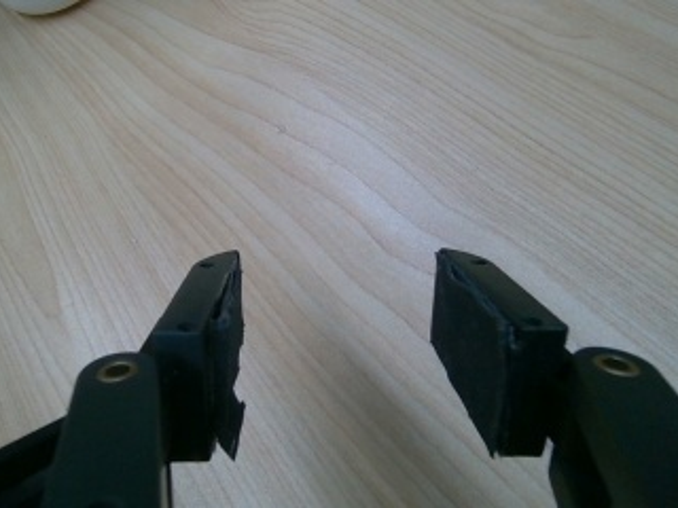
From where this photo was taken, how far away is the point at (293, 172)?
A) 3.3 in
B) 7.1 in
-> B) 7.1 in
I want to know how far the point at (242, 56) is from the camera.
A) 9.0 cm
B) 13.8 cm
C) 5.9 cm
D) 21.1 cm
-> D) 21.1 cm
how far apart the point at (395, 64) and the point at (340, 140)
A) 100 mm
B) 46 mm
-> B) 46 mm
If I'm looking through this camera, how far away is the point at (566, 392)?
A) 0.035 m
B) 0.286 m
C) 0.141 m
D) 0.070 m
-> D) 0.070 m
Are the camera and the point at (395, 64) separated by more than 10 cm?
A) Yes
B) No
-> A) Yes
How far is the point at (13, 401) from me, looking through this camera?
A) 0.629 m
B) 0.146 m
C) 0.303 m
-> B) 0.146 m
